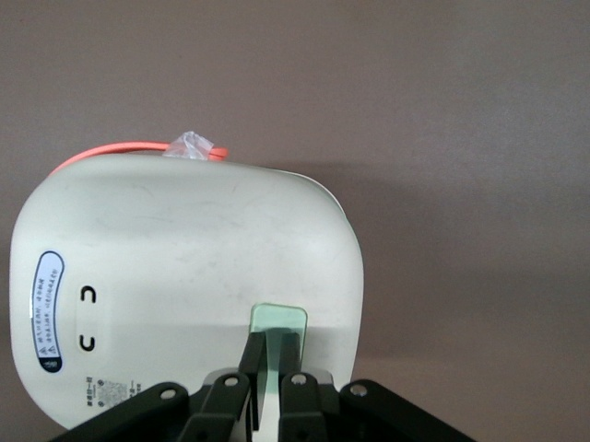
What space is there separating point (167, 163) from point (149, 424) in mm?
118

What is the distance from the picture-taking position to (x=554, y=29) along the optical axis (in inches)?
11.67

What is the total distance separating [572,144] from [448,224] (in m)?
0.124

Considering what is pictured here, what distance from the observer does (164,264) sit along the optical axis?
0.529 ft

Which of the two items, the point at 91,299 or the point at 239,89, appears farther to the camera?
the point at 239,89

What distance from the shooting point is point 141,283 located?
163mm

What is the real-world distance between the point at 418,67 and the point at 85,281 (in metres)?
0.302

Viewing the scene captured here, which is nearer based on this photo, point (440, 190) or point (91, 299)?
point (91, 299)

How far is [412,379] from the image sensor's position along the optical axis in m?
0.353

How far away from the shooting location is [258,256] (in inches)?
6.24

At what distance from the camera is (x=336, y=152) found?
1.084 feet

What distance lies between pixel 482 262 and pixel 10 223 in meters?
0.480

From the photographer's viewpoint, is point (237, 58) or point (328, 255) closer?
point (328, 255)

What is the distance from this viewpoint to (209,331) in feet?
0.537

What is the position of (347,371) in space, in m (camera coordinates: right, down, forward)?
(0.024, 0.075, 0.177)

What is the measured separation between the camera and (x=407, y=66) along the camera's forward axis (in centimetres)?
31.3

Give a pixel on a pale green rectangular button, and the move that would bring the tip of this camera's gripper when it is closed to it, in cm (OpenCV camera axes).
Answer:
(278, 316), offset (0.1, -1.1, 0.5)

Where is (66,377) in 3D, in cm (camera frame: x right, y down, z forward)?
(-11.6, 7.8, 17.6)
